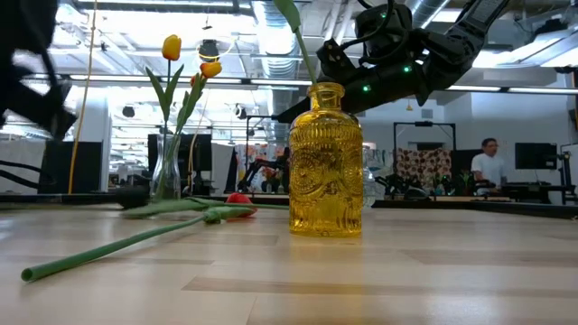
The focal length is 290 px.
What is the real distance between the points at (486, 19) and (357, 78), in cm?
18.7
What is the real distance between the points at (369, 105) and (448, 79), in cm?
10.8
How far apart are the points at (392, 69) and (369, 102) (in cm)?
5.3
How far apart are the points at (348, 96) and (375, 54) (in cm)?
8.2
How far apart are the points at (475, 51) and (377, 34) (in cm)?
12.7
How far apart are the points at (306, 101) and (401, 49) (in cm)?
15.2
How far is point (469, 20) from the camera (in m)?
0.401
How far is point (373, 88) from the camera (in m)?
0.409
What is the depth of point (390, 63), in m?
0.408
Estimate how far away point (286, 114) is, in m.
0.441
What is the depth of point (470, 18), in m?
0.401
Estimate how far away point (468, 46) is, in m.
0.377
